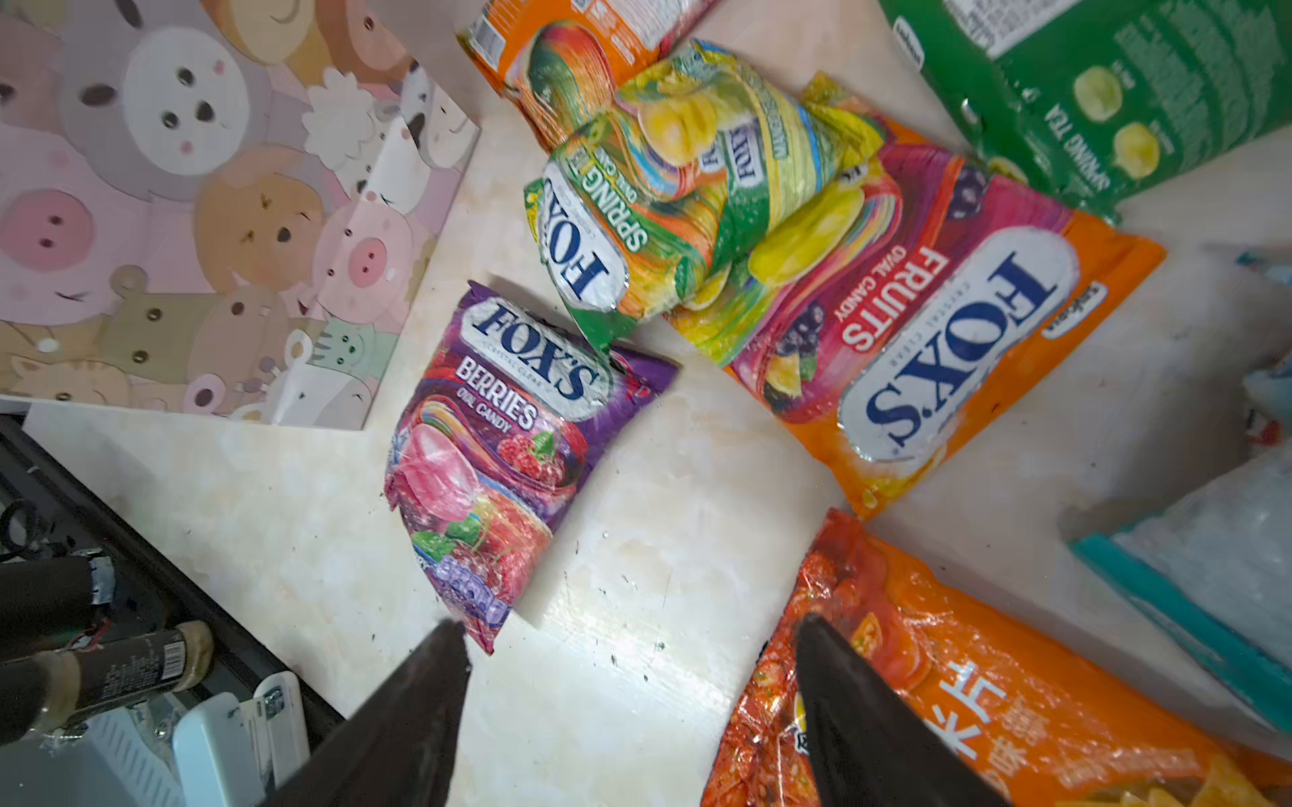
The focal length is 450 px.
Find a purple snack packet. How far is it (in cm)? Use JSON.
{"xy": [518, 410], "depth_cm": 22.2}
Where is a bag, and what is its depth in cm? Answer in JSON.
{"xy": [706, 155], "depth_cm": 19.4}
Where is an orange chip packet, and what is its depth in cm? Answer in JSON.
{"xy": [1056, 732], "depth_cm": 15.0}
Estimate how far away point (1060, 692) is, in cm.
15.1
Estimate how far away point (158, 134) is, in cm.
16.8
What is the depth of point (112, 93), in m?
0.155
